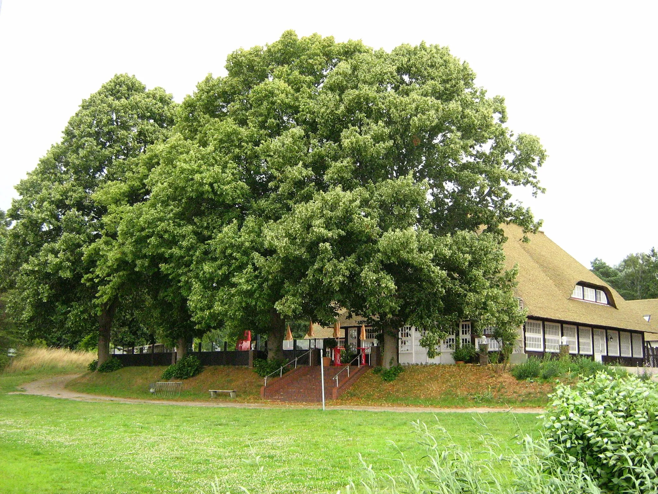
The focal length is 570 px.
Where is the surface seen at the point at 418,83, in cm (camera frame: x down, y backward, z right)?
(-704, -2461, 385)

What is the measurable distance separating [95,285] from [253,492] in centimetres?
2955

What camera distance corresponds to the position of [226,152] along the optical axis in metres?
25.6

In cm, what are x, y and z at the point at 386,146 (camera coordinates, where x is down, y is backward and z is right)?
(-391, -2216, 224)

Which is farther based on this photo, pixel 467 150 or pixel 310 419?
pixel 467 150

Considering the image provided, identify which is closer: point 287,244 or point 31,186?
point 287,244

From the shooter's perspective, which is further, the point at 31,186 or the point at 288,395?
the point at 31,186

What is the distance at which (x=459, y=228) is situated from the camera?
25.8 m

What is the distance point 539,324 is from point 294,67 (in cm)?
1755

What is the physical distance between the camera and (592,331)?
107 ft

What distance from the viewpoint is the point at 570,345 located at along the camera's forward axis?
1211 inches

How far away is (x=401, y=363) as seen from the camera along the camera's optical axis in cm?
3069

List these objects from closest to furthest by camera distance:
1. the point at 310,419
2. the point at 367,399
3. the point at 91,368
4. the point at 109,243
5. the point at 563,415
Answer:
the point at 563,415
the point at 310,419
the point at 367,399
the point at 109,243
the point at 91,368

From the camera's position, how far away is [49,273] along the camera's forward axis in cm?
3278

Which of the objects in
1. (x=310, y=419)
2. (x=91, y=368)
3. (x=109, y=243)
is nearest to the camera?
(x=310, y=419)

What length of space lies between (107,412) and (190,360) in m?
12.8

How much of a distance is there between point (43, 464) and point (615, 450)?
9.18 meters

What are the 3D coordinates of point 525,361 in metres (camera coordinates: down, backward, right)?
(4.76, -23.66, 8.14)

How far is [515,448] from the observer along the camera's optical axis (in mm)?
10664

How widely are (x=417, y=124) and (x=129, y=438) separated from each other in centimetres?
1496

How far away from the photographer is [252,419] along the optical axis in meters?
17.5

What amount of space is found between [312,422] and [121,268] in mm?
15787

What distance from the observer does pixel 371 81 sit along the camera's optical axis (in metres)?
23.4
